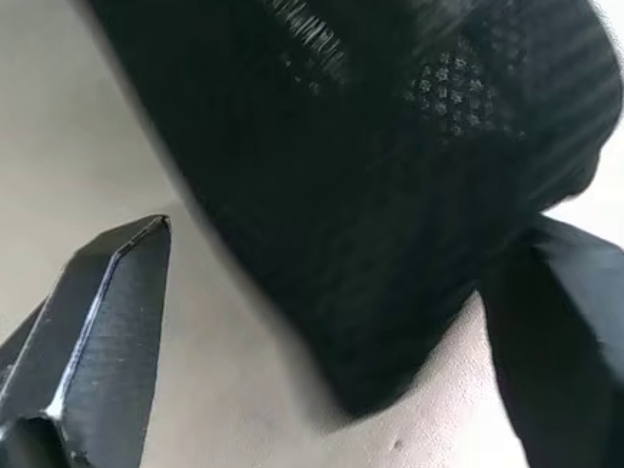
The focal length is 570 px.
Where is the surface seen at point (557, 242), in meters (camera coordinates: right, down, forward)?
(0.032, 0.001, 0.079)

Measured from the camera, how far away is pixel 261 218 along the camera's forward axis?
0.089 m

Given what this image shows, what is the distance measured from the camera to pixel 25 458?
5.7 cm

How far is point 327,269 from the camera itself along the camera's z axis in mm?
84

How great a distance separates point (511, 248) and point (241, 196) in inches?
1.57

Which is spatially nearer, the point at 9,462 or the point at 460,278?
the point at 9,462

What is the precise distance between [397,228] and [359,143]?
1.2 centimetres

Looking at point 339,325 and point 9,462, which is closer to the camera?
point 9,462

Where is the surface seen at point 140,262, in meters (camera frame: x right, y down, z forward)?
(-0.025, 0.004, 0.081)

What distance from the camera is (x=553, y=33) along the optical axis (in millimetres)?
78

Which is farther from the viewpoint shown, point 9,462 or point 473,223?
point 473,223

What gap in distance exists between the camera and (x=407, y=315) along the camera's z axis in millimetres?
83

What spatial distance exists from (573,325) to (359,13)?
4.6 centimetres

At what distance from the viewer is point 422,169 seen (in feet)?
0.248

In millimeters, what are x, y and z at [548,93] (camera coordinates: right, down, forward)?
(31, -18, 77)

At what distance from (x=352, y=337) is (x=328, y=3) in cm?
4.7

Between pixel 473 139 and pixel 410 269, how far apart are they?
0.063 feet

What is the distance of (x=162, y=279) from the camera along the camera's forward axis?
0.302 ft

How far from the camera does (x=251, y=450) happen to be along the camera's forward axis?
9.9 centimetres

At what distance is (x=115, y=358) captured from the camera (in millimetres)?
69

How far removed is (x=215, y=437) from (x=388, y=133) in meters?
0.059
